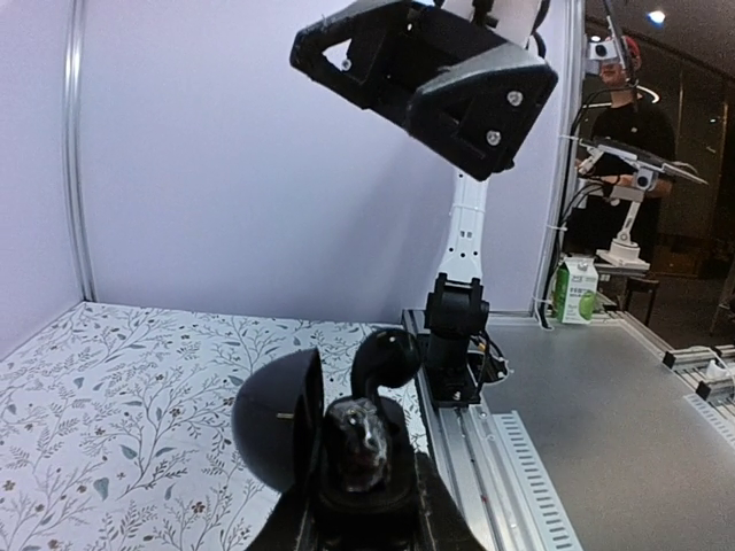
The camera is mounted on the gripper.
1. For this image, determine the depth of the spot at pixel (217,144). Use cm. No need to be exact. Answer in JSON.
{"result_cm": 68}
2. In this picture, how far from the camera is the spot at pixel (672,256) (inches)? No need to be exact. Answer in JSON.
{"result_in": 128}
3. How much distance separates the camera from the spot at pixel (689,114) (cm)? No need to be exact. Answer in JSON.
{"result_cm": 278}
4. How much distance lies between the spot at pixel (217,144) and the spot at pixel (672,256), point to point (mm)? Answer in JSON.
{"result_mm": 4367}
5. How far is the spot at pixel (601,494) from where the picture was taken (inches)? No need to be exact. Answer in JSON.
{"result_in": 13}
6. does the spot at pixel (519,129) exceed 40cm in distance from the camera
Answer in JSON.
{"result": false}
